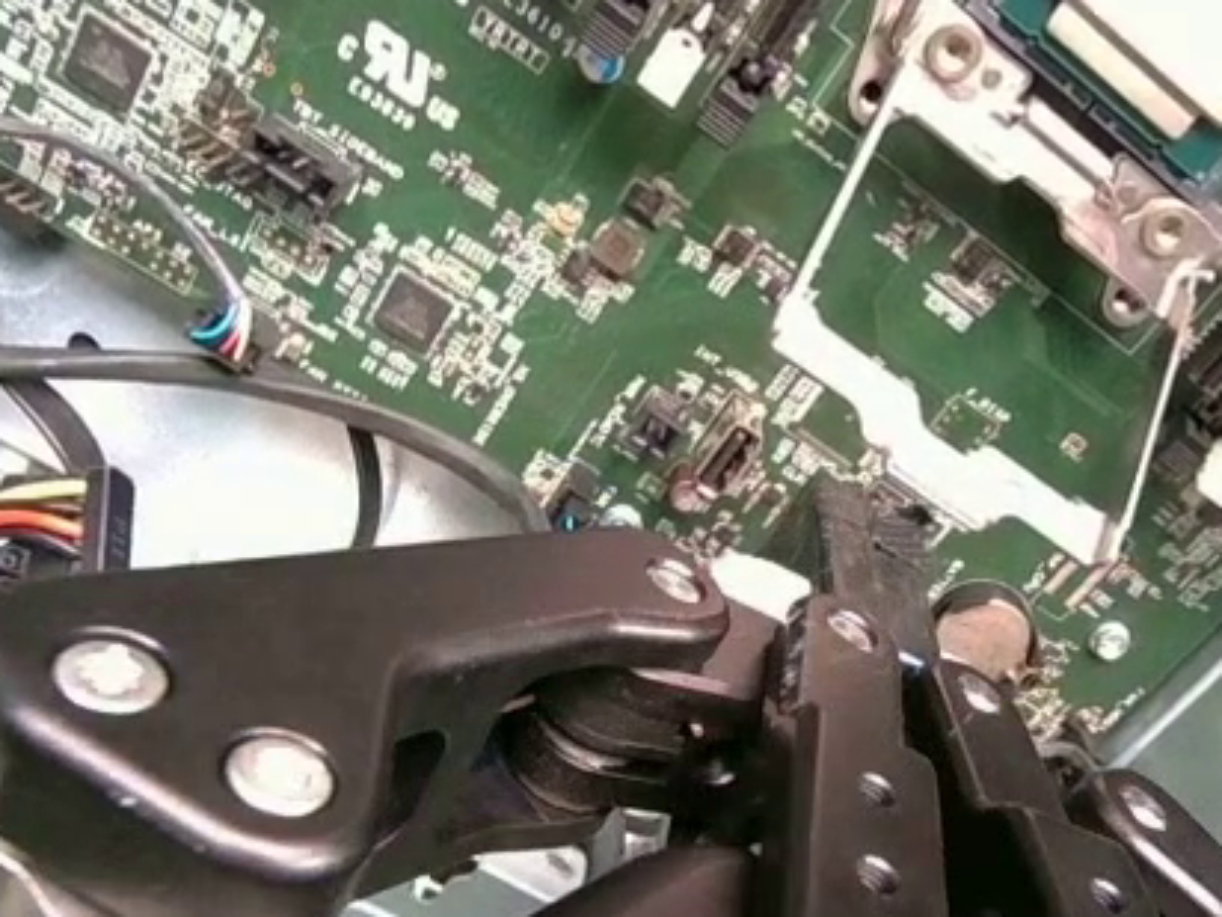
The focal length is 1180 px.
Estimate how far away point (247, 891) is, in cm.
6.5
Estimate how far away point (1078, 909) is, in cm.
9.2
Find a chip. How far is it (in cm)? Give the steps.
Position in the image: (105, 66)
Edges: (90, 97), (123, 30)
Size in the image = √((123 - 90)² + (97 - 30)²) = 75 px
Real size ≈ 1.2 cm
Distance from the camera = focal length × real size / size in the image = 1180 × 1.2 / 75 = 18.9 cm
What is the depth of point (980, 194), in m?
0.196
